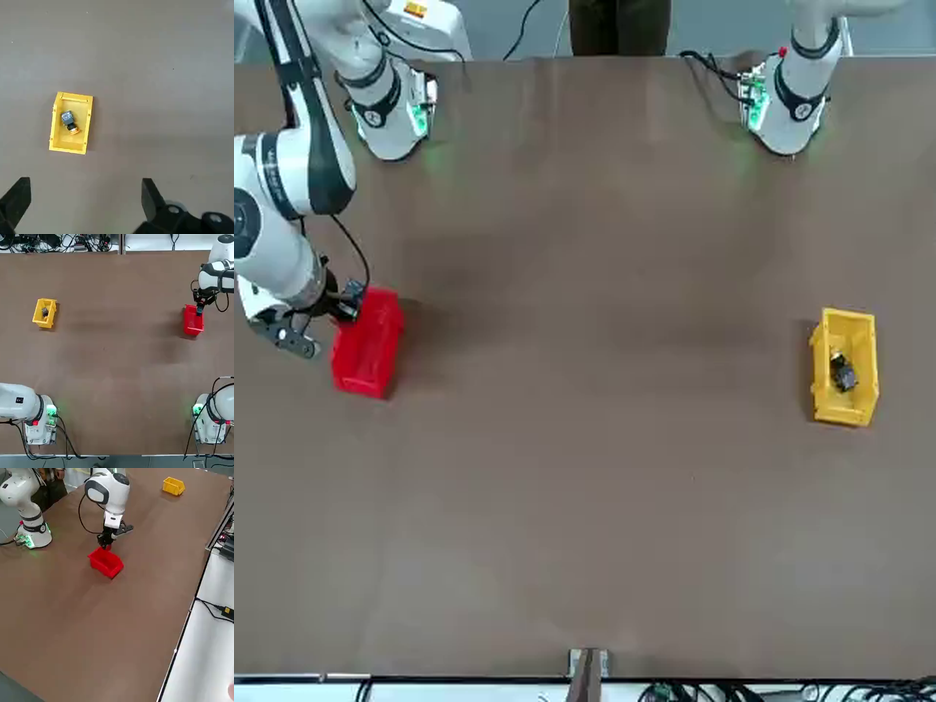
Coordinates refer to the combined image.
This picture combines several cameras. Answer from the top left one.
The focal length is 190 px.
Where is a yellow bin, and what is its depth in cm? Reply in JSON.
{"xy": [70, 144], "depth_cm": 63.3}
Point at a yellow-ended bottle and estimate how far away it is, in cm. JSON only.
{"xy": [68, 118], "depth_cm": 61.3}
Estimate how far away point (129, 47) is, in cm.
62.0
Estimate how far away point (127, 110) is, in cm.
64.9
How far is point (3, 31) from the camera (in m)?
0.602
